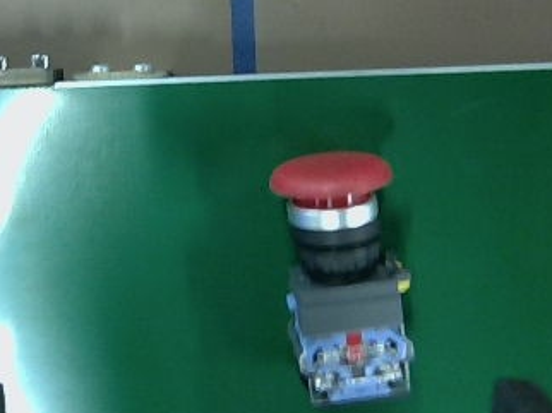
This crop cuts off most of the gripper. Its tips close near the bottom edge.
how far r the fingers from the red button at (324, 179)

Roughly 11.3 centimeters.

